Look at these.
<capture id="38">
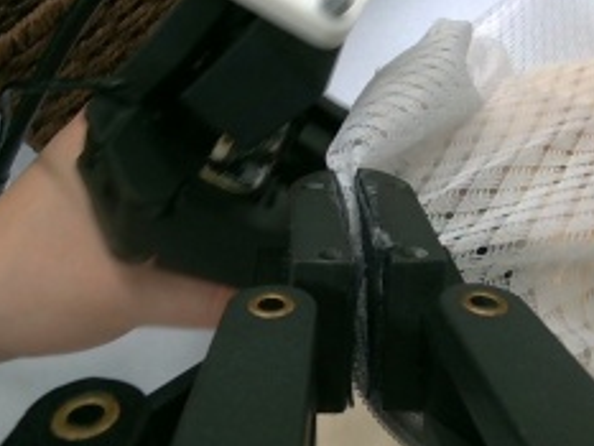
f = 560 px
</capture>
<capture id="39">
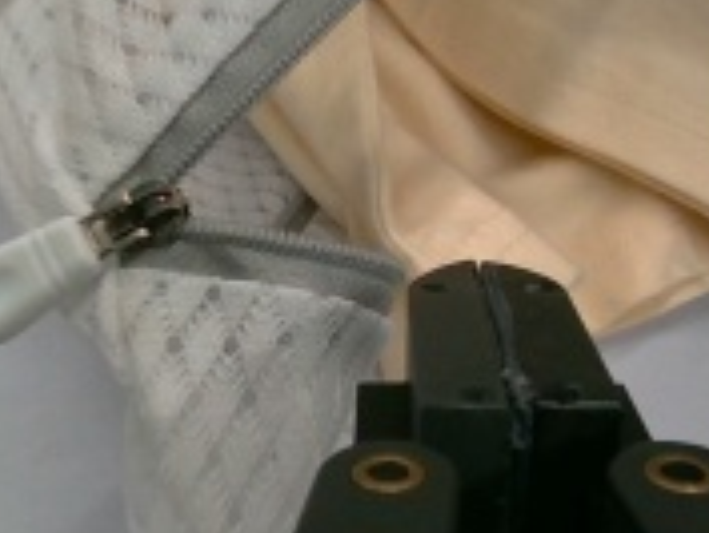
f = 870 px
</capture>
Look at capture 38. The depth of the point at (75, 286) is 17.0 centimeters.
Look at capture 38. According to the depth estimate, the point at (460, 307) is 7.1 centimeters from the camera.
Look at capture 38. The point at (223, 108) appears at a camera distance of 12.2 centimeters.
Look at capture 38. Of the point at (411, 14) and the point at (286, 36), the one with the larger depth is the point at (411, 14).
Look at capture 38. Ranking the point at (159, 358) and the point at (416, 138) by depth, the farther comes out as the point at (159, 358).
